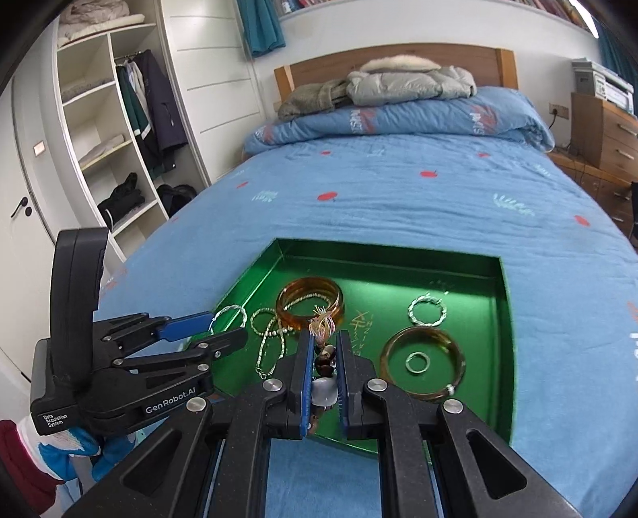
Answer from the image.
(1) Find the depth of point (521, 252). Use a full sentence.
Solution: From where the picture was taken, point (521, 252) is about 10.5 in away.
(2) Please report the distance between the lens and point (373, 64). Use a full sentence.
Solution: Point (373, 64) lies at roughly 37.4 in from the camera.
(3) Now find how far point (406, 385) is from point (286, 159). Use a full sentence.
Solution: Point (406, 385) lies at a distance from point (286, 159) of about 36.5 in.
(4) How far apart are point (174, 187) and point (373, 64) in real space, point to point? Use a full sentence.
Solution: The distance of point (174, 187) from point (373, 64) is about 56.2 in.
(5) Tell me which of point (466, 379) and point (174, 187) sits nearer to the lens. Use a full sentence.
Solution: In the depth comparison of point (466, 379) and point (174, 187), the closer one is point (466, 379).
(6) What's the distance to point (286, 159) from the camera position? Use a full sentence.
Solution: Point (286, 159) appears at a camera distance of 36.5 in.
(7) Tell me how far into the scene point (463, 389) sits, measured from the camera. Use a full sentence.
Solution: Measured from the camera, point (463, 389) is 6.3 in away.
